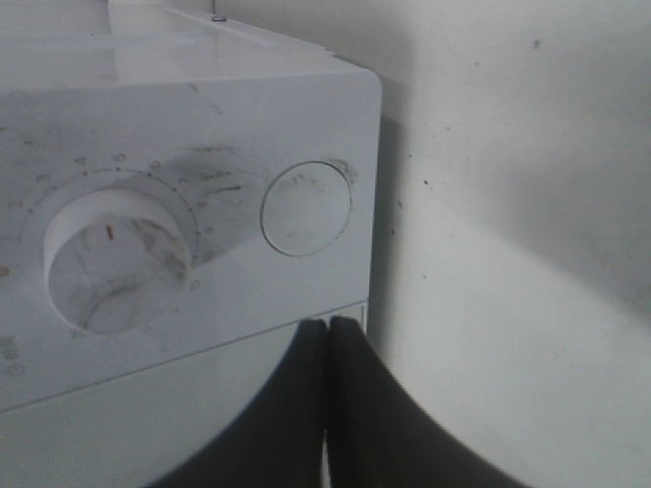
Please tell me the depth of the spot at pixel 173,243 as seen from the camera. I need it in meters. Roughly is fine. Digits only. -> 0.15
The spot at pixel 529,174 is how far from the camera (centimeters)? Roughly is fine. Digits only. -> 15
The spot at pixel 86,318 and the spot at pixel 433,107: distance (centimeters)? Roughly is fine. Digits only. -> 13
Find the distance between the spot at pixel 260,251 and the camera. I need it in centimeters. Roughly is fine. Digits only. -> 18
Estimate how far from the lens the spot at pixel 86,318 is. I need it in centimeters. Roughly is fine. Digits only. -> 14
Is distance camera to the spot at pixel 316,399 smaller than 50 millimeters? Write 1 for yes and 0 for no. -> 0
